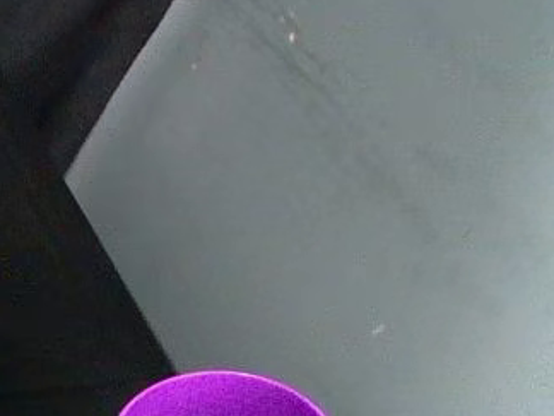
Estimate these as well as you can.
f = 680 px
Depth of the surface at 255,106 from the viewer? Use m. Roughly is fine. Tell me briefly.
Close to 0.81 meters.

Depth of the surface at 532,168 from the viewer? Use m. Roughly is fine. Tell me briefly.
Close to 0.65 meters.

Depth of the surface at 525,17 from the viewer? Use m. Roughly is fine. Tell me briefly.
Close to 0.67 meters.

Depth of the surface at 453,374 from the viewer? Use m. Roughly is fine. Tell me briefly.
Close to 0.66 meters.

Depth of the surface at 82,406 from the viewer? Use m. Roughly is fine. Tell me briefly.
Close to 0.38 meters.

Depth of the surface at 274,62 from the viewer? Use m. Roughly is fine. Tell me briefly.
Close to 0.80 meters.

